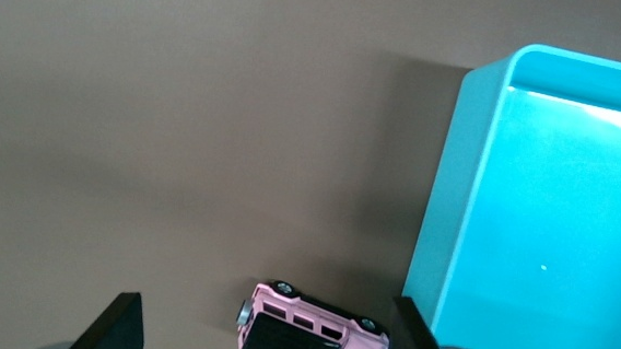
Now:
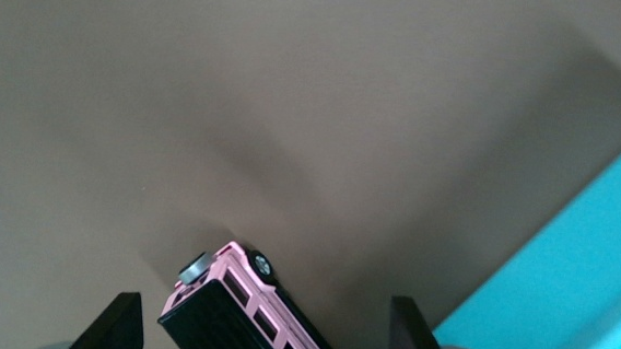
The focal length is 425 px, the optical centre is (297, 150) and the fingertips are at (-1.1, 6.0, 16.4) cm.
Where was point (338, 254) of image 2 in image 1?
[328, 256]
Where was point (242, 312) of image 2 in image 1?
[285, 323]
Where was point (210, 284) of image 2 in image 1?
[258, 317]
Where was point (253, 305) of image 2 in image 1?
[290, 315]
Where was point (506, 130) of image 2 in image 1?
[384, 127]
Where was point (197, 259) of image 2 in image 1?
[242, 307]
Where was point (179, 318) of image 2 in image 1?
[251, 347]
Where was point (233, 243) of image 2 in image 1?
[259, 284]
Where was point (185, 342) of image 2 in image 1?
out of view
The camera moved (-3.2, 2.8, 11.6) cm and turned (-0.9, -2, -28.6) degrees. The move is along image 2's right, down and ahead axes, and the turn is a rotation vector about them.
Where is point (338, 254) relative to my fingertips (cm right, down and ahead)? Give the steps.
Same point in image 1: (328, 256)
Lens distortion: small
Without the rotation = (328, 256) rotated by (0.9, 2, 28.6) degrees = (289, 255)
Parallax in x = 289 - 338 = -49 px
Pixels from centre = 289 - 297 = -8 px
Depth = (focal length * move right - pixels from centre * move ahead) / parallax = (425 * (-3.2) - (-8) * 11.6) / (-49) = (-1360 - (-92.8)) / (-49) = -1267.2 / (-49) = 25.9 cm
Right of the camera = (x - centre x) * depth / focal length = (338 - 297) * 25.9 / 425 = 2.5 cm
Down from the camera = (y - centre y) * depth / focal length = (254 - 150) * 25.9 / 425 = 6.3 cm
Offset = (right, down, depth) - fingertips = (2.5, 6.3, 25.9) - (-1.1, 6.0, 16.4) = (3.6, 0.3, 9.5) cm
Is that point where the fingertips would close? no
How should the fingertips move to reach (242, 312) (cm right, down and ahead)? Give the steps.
Same point in image 1: (285, 323)
Lens distortion: small
Without the rotation = (285, 323) rotated by (0.9, 2, 28.6) degrees = (220, 292)
Parallax in x = 220 - 242 = -22 px
Pixels from centre = 220 - 297 = -77 px
Depth = (focal length * move right - pixels from centre * move ahead) / parallax = (425 * (-3.2) - (-77) * 11.6) / (-22) = (-1360 - (-893.2)) / (-22) = -466.8 / (-22) = 21.2 cm
Right of the camera = (x - centre x) * depth / focal length = (242 - 297) * 21.2 / 425 = -2.7 cm
Down from the camera = (y - centre y) * depth / focal length = (312 - 150) * 21.2 / 425 = 8.1 cm
Offset = (right, down, depth) - fingertips = (-2.7, 8.1, 21.2) - (-1.1, 6.0, 16.4) = (-1.6, 2.1, 4.8) cm
Is that point where the fingertips would close? no
